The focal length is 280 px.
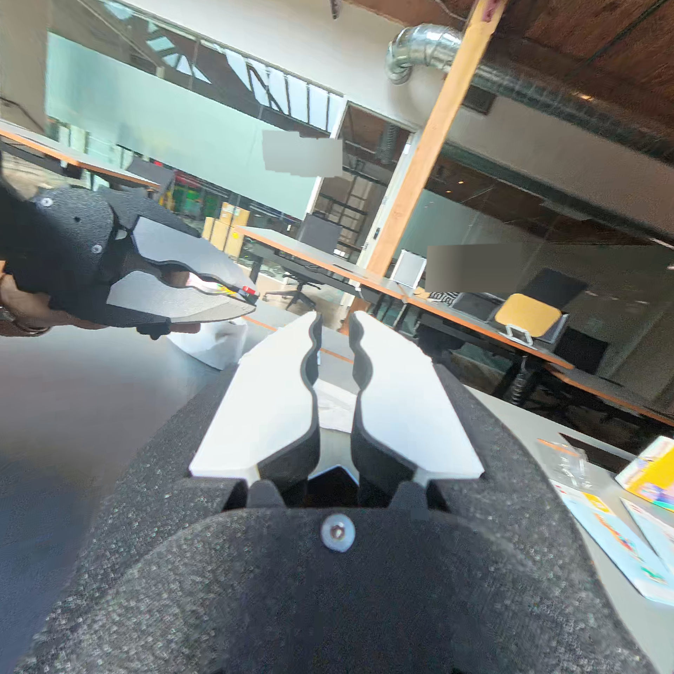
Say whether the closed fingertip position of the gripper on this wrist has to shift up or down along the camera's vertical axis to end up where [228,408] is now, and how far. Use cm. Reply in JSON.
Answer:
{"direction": "down", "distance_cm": 3.0}

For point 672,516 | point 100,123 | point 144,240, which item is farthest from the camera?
point 100,123

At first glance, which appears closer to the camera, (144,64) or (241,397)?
(241,397)

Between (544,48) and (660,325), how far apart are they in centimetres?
380.0

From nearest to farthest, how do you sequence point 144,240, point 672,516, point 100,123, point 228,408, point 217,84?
1. point 228,408
2. point 144,240
3. point 672,516
4. point 217,84
5. point 100,123

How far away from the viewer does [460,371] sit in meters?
3.573

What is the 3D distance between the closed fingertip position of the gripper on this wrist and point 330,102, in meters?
4.402

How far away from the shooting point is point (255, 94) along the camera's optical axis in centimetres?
353.0

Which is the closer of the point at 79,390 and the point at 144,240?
the point at 144,240

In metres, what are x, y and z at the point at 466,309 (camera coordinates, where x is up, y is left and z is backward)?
(0.215, -1.022, -2.234)

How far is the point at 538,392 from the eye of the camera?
130.13 inches

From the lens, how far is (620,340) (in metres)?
4.014

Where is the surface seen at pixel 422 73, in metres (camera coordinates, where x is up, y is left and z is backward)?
(3.019, -0.974, -3.236)

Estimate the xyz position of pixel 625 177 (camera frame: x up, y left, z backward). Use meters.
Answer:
(1.901, -3.432, -3.370)

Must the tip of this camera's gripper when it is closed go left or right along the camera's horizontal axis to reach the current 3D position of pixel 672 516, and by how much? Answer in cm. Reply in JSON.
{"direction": "right", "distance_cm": 66.7}

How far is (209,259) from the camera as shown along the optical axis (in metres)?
0.199

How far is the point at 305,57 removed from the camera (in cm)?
329.6

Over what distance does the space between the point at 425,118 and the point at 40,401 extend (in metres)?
4.304

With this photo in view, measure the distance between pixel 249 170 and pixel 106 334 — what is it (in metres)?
4.153

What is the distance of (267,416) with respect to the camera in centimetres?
7.5

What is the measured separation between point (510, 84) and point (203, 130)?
3.529 m

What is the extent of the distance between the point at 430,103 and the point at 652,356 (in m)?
4.626

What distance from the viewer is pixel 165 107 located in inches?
144.81

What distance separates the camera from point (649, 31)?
2465mm

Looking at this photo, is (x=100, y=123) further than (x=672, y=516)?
Yes

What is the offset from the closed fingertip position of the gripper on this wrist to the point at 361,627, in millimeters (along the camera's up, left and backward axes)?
(-51, -4, 104)

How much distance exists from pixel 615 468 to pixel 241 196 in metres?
4.451
